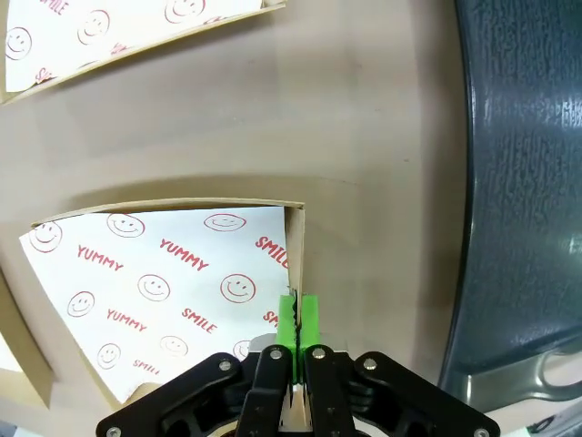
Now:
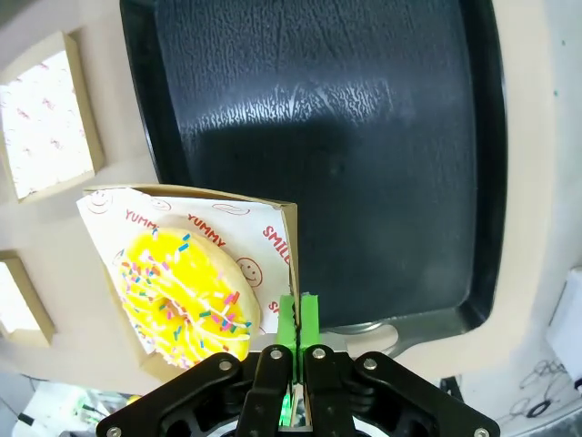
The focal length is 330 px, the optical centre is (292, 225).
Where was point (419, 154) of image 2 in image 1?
out of view
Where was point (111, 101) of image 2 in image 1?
out of view
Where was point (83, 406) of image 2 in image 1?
out of view
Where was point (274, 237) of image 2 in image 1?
moved
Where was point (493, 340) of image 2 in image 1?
out of view
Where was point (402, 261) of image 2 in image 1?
out of view
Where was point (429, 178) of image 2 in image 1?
out of view
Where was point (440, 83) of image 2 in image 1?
out of view
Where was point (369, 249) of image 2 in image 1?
out of view
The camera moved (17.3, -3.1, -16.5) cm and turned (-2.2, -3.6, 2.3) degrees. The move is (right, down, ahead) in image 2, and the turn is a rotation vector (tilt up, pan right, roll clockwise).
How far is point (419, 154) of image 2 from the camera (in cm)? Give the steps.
Match in image 1: out of view, so can't triangulate
Depth by eye ≈ 25.5 cm
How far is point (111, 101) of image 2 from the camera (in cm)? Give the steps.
Match in image 1: out of view, so can't triangulate
Depth by eye ≈ 25.4 cm
